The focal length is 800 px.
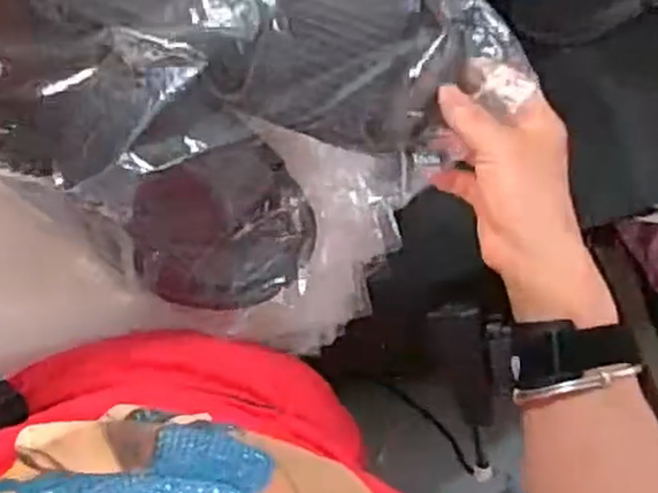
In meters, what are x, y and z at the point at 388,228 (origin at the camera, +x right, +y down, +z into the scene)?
(0.035, -0.010, 0.532)

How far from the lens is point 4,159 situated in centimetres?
42.8

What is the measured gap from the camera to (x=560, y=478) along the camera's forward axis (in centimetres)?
42.7

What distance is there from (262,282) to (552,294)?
6.20 inches

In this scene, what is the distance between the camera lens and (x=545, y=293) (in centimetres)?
45.0

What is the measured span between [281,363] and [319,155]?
0.135 metres

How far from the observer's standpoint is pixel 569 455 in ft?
1.397

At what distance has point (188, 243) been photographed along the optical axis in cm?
44.4

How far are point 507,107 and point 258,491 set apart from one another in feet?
1.088

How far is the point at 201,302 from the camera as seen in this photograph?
467mm

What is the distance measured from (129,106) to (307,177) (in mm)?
134

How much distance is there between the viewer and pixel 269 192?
46.0 cm

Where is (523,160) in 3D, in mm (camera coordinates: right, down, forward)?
(101, -44, 465)

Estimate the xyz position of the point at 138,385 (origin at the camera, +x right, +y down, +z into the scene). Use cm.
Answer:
(-9.6, 7.0, 38.9)

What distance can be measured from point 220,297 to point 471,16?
0.702 ft

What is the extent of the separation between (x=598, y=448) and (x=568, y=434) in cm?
1.5

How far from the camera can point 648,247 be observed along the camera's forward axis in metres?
0.972

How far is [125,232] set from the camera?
17.27 inches
